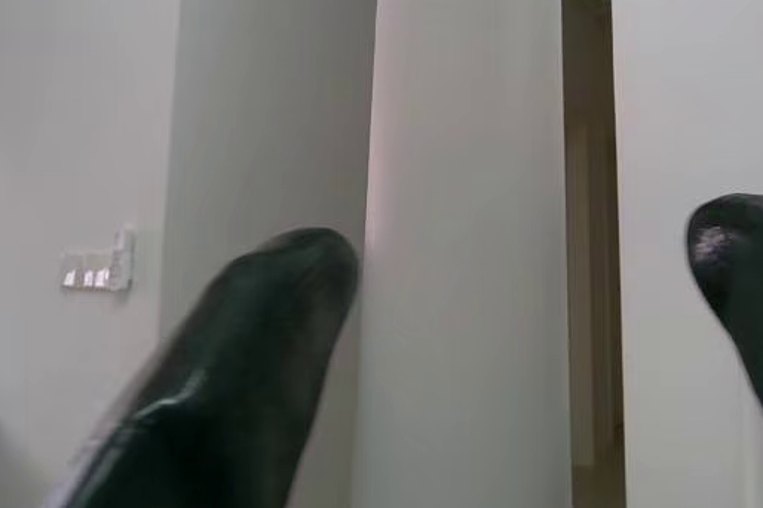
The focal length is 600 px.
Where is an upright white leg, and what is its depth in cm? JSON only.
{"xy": [466, 213], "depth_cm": 9.0}
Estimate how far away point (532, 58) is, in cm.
9.9
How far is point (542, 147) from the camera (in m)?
0.10
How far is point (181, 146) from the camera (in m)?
0.82
